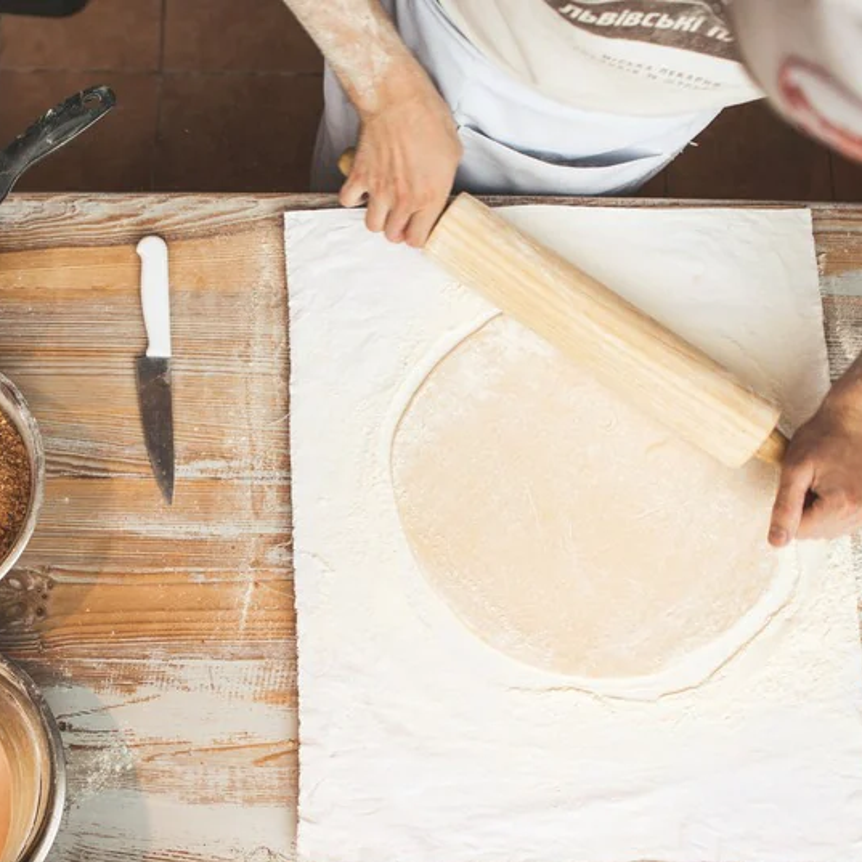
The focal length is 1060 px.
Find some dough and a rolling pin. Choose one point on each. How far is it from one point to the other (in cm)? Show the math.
Dough: at (578, 516), depth ≈ 100.1 cm
Rolling pin: at (604, 334), depth ≈ 95.6 cm
Offset across the image ≈ 16.5 cm
Depth offset = 100.1 - 95.6 = 4.5 cm
Straight-line distance = sqrt(offset across the image^2 + depth offset^2) = sqrt(16.5^2 + 4.5^2) = 17.1 cm
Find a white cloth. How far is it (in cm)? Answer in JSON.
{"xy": [503, 716], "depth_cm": 96.5}
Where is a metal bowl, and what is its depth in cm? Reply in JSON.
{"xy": [21, 758], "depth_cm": 85.1}
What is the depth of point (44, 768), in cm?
86.2
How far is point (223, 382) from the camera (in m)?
1.010
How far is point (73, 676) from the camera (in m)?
0.959
